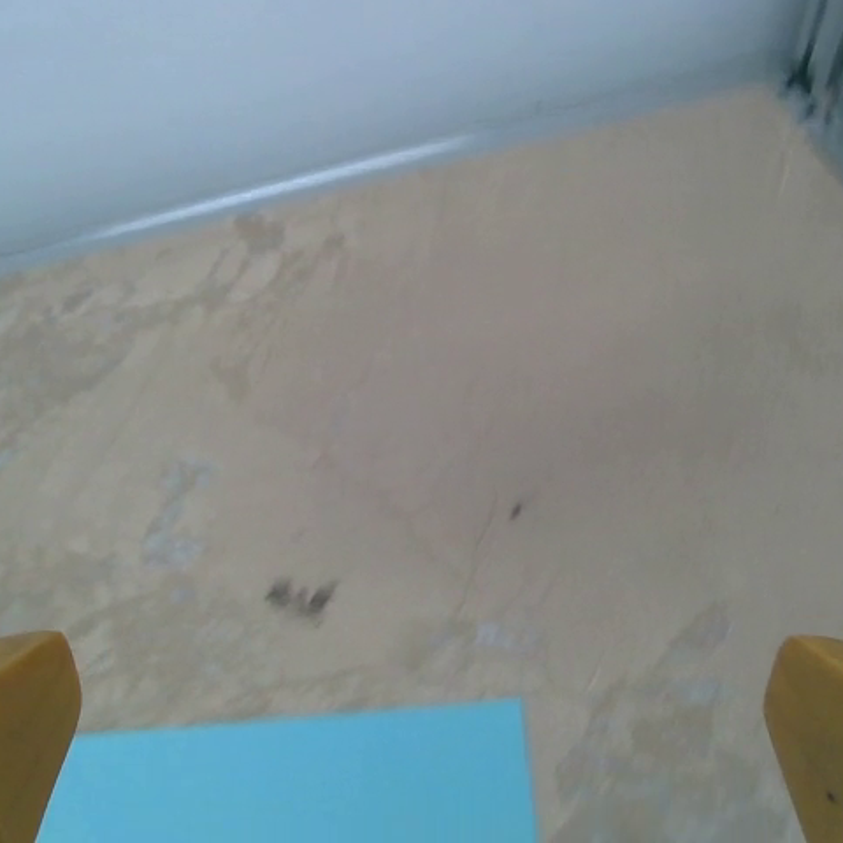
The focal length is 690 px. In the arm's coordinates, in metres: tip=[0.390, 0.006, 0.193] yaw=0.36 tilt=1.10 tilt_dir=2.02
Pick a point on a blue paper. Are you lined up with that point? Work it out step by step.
Blue paper: at (413, 773)
Where the gripper would land if it went straight down: (513, 814)
Offset right in the image ~ -0.036 m
Offset up in the image ~ 0.013 m
Image right, in the arm's axes = (cos(yaw), sin(yaw)) = (cos(0.36), sin(0.36)) = (0.936, 0.352)
Image up, in the arm's axes = (-sin(yaw), cos(yaw)) = (-0.352, 0.936)
Move = offset right * image right + offset up * image up = -0.036 * (0.936, 0.352) + 0.013 * (-0.352, 0.936) = (-0.038, -0.001) m
New position = tip + move = (0.390, 0.006) + (-0.038, -0.001) = (0.352, 0.005) m
Length of the move = sqrt((-0.038)**2 + (-0.001)**2) = 0.038 m
Lined up (within 0.02 m)? 0.038 >= 0.02, so no
